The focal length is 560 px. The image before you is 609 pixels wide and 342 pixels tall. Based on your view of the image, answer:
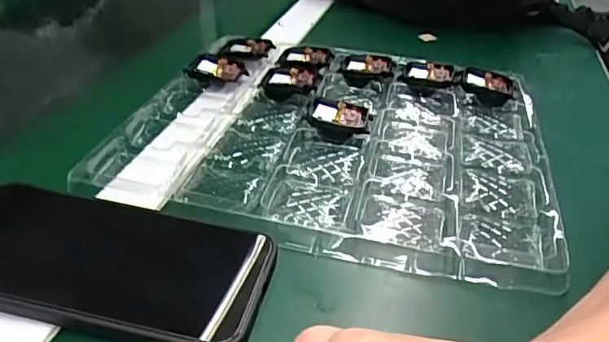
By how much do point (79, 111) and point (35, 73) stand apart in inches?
3.60

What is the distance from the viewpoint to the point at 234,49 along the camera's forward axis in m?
0.509

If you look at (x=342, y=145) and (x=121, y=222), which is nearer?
(x=121, y=222)

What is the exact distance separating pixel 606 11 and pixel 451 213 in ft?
1.463

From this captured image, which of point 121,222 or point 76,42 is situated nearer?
point 121,222

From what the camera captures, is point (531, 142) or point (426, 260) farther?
point (531, 142)

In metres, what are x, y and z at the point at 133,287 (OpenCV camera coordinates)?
(-0.083, 0.056, 0.270)

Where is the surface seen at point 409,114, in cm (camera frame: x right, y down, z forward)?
(8.2, -4.4, 43.2)

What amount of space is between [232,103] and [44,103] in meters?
0.587

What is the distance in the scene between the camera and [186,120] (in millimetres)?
407

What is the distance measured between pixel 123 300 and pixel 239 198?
9.1cm

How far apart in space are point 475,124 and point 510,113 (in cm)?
3.7

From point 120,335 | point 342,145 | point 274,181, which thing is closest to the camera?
point 120,335

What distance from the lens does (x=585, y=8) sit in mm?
612

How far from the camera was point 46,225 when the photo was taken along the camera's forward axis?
289mm

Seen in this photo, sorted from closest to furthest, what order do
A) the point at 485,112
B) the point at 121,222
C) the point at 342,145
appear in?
the point at 121,222
the point at 342,145
the point at 485,112

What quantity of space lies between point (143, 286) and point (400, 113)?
24.4 centimetres

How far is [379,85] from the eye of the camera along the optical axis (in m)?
0.467

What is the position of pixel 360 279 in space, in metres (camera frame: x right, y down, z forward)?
(0.029, 0.056, 0.285)

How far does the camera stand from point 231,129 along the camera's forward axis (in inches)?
15.75

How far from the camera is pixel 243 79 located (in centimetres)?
46.7

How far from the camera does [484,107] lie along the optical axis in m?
0.448

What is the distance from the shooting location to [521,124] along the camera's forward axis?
0.423m
